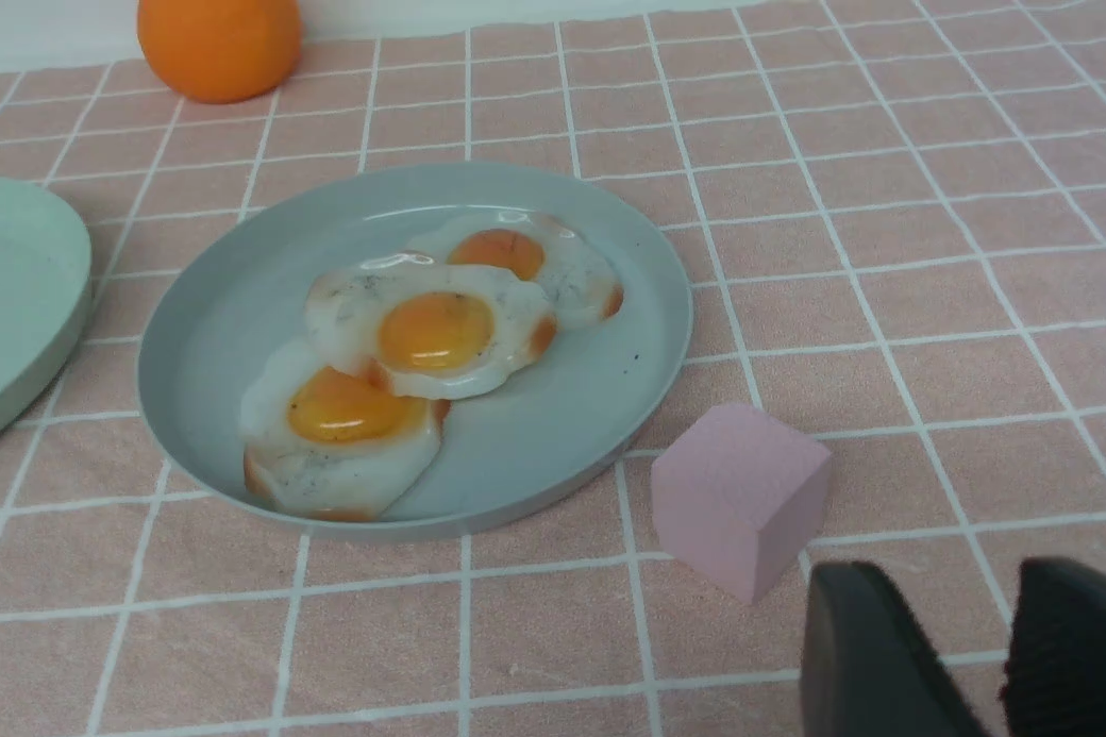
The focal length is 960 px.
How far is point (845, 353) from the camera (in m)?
0.33
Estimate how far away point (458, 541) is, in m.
0.28
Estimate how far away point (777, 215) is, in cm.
38.7
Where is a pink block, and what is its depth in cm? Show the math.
Pixel: (738, 495)
Edges: (689, 566), (784, 423)
Span in pixels = sqrt((784 - 689)^2 + (566 - 423)^2) = 172 px
Actual span: about 4.7 cm
Distance from the camera = focal length * actual span / span in pixels = 960 * 4.7 / 172 = 26.2 cm
